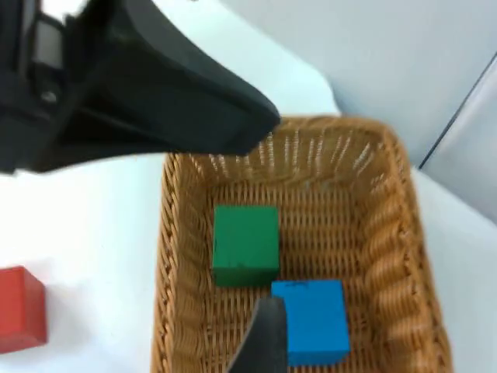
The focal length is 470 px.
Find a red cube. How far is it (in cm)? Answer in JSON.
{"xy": [19, 308], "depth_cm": 33.7}
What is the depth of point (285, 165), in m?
0.42
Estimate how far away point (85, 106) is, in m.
0.11
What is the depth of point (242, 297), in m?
0.39
